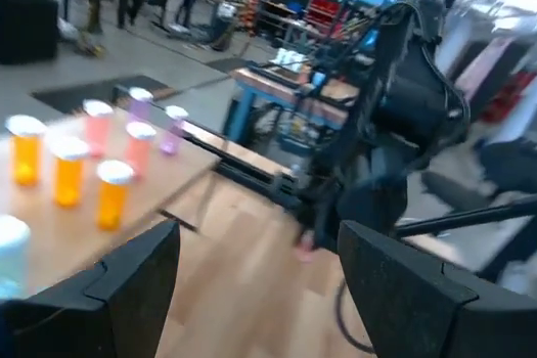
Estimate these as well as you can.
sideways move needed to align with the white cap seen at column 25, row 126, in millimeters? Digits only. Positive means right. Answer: -202
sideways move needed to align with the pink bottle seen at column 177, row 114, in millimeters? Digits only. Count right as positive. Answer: -87
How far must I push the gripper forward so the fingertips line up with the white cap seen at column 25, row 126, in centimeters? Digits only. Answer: 19.9
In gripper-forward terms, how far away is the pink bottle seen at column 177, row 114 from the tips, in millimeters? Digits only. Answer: 336
